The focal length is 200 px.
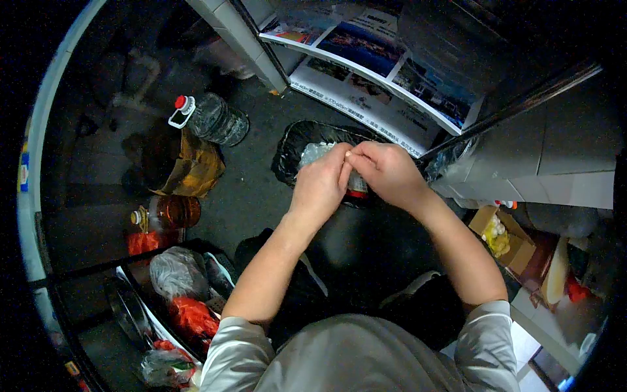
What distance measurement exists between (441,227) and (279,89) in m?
0.77

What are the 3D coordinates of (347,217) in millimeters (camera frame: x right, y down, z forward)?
(83, 58, 701)

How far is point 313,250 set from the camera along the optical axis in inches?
28.86

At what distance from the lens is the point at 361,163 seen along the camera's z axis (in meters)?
0.28

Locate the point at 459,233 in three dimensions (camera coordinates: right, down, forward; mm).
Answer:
(188, 46, 228)

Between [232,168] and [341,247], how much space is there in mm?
557

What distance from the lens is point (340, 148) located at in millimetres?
294

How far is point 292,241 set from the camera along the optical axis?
28.4 cm

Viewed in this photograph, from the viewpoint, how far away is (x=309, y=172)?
0.29 m

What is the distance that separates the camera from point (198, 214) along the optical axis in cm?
82.7

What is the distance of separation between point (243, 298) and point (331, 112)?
66.3 centimetres

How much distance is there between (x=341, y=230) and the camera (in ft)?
2.34

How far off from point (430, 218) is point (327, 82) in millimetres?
640

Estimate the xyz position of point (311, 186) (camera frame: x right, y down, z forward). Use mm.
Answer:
(-16, -19, 281)

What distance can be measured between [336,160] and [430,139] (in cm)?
49.9

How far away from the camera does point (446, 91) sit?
32.0 cm

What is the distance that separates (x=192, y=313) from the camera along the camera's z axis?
17.02 inches
